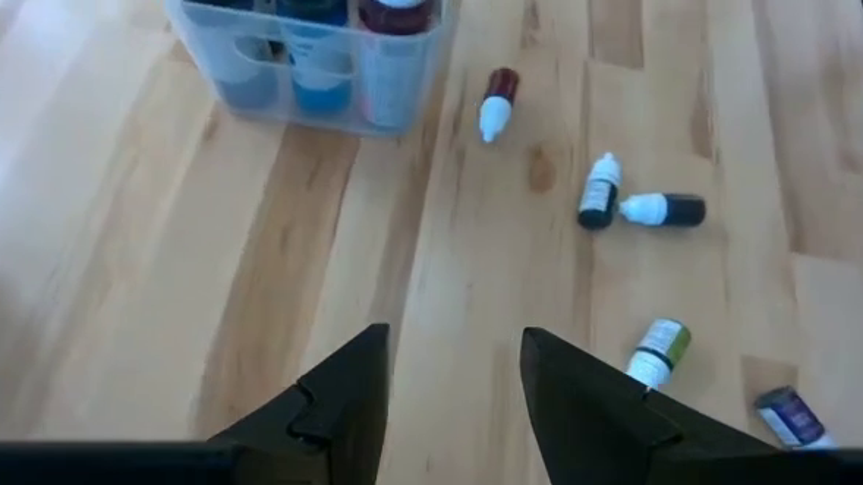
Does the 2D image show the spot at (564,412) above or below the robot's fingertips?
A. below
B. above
A.

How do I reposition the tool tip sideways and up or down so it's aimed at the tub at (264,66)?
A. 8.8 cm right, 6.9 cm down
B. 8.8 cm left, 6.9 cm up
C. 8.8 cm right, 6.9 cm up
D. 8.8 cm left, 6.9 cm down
B.

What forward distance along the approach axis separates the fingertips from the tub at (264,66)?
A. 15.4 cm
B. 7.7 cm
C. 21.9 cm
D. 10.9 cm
A.

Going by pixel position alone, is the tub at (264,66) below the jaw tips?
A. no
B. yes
A.

